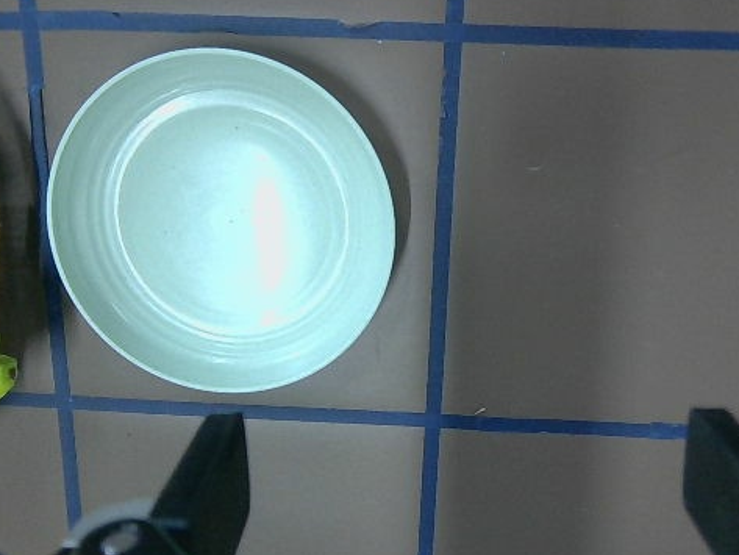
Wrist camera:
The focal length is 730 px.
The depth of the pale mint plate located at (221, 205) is 42.3cm.
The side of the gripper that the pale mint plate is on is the left.
